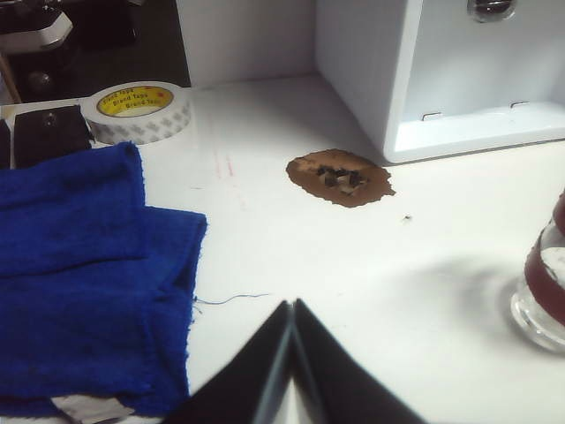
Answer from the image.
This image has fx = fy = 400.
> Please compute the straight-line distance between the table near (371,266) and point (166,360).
6.1 inches.
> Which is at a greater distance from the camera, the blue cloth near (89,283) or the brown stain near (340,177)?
The brown stain.
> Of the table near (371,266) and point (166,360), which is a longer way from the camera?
The table near (371,266).
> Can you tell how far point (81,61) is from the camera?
101.7 inches.
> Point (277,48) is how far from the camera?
21.7 inches.
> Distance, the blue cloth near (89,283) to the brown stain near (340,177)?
9.0 inches.
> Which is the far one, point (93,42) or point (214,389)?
Point (93,42).
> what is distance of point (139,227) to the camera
12.4 inches.
